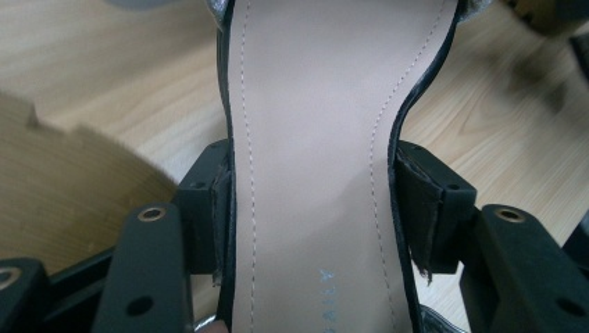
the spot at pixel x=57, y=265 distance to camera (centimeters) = 6.3
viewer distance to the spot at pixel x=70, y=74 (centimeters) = 16.3
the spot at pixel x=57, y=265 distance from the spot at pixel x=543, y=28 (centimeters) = 38.1
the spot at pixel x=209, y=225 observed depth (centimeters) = 7.6
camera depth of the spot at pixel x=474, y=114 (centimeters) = 22.5
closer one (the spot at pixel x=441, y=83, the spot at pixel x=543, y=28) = spot at pixel x=441, y=83
